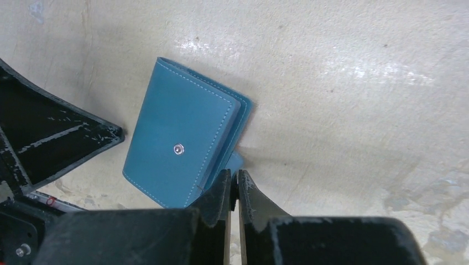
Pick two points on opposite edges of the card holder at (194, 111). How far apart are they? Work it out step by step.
Real size ≈ 8.5 cm
Edges: (136, 123), (240, 156)
Size in the image = √((240 - 136)² + (156 - 123)²) = 109 px
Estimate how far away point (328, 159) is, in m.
0.18
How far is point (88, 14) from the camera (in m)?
0.19
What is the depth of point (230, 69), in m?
0.18
